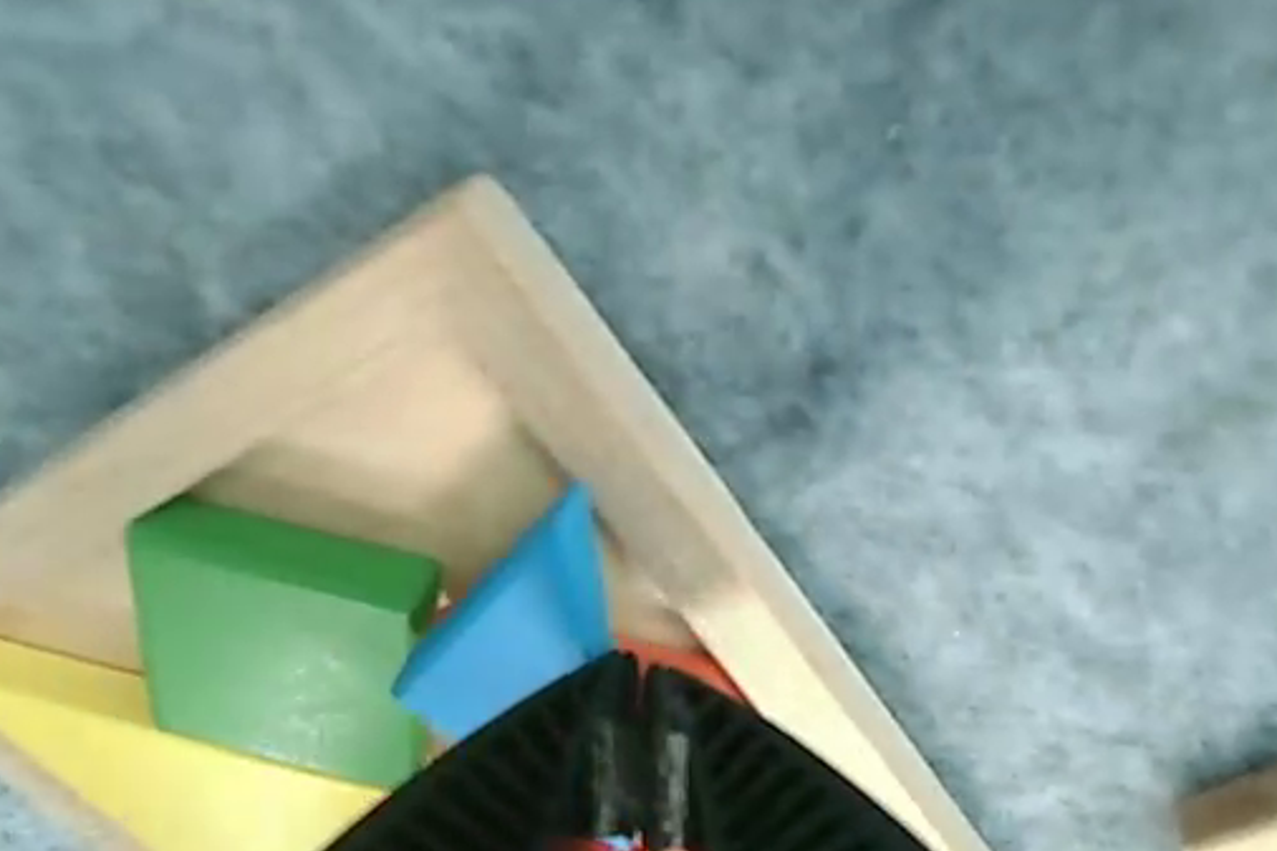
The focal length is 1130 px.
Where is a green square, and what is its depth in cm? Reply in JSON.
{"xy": [276, 627], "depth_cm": 13.6}
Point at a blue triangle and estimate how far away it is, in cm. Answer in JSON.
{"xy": [528, 622], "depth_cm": 12.3}
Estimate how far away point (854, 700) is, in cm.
13.6
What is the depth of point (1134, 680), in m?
0.135
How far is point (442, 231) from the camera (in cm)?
10.4
